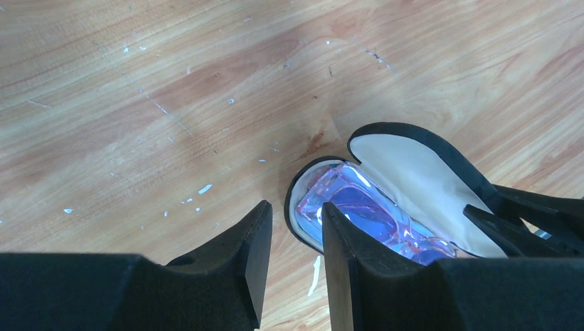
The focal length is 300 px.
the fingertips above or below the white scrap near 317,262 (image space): above
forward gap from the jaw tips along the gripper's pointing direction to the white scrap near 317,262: 0.007 meters
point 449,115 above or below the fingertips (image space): above
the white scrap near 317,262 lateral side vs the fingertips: right
